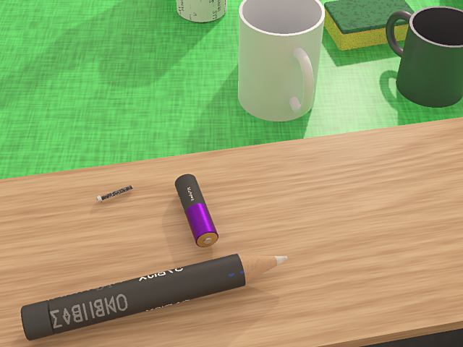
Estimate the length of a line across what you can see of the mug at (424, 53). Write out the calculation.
True size ≈ 10.7 cm
Edges: (424, 8), (424, 105)
Size in pixels = 105 - 8 = 97 px
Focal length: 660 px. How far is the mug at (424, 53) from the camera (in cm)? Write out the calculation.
Depth = focal length * true size / size in pixels = 660 * 10.7 / 97 = 72.8 cm
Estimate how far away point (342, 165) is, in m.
0.448
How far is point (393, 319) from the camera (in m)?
0.366
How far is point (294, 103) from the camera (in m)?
0.697
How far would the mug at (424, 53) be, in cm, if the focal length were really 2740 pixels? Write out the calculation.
Depth = focal length * true size / size in pixels = 2740 * 10.7 / 97 = 302.2 cm
